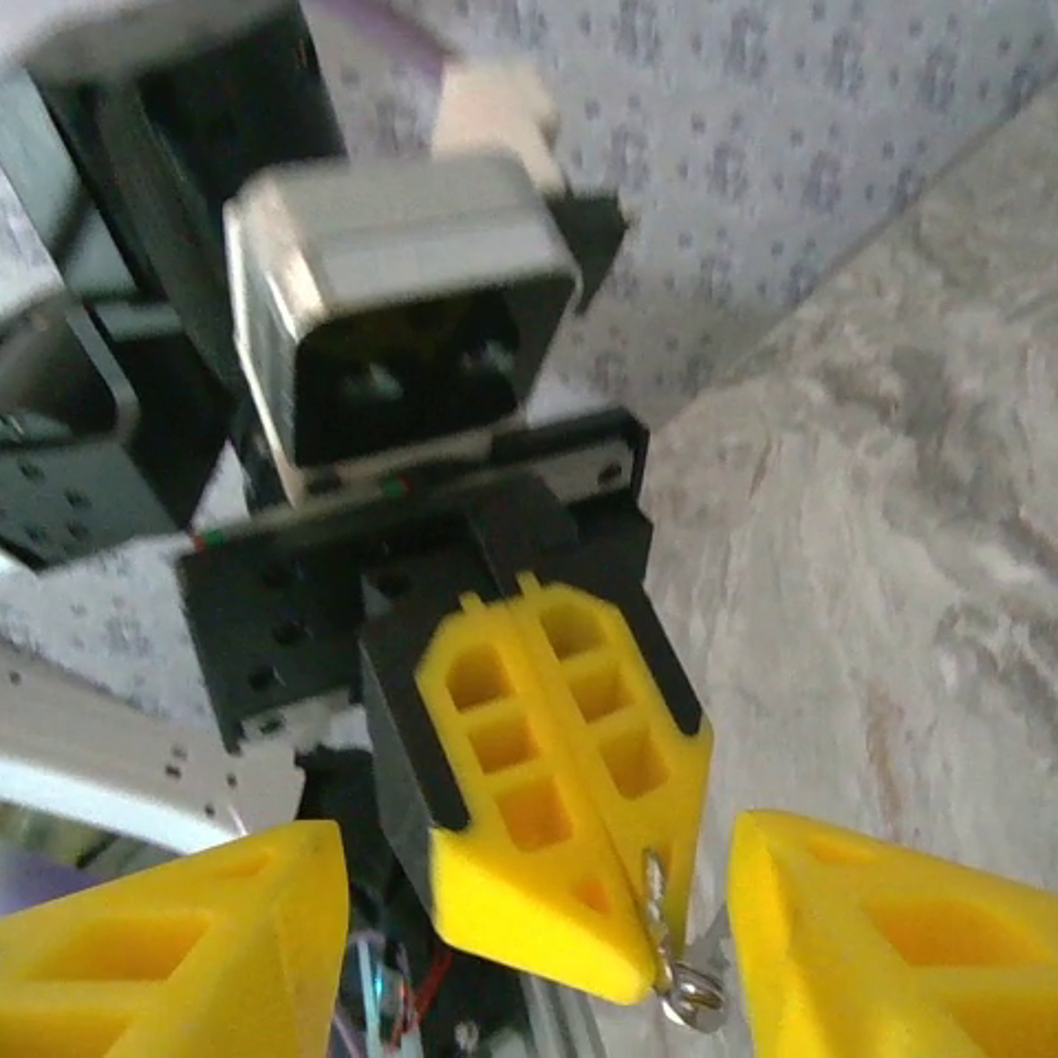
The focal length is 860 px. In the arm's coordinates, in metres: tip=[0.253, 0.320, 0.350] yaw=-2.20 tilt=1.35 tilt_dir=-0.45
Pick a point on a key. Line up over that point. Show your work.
Key: pixel (695, 1001)
Where the gripper would land: below the picture
Offset right in the picture ≈ -0.012 m
Offset up in the picture ≈ 0.004 m
Picture right, in the arm's axes = (cos(yaw), sin(yaw)) = (cos(-2.20), sin(-2.20)) = (-0.589, -0.808)
Picture up, in the arm's axes = (-sin(yaw), cos(yaw)) = (0.808, -0.589)
Move = offset right × picture right + offset up × picture up = -0.012 × (-0.589, -0.808) + 0.004 × (0.808, -0.589) = (0.010, 0.007) m
Goal = tip + move = (0.253, 0.320) + (0.010, 0.007) = (0.263, 0.327) m
Length of the move = √(0.010² + 0.007²) = 0.012 m
Lined up before moving (within 0.02 m)? 0.012 < 0.02, so yes
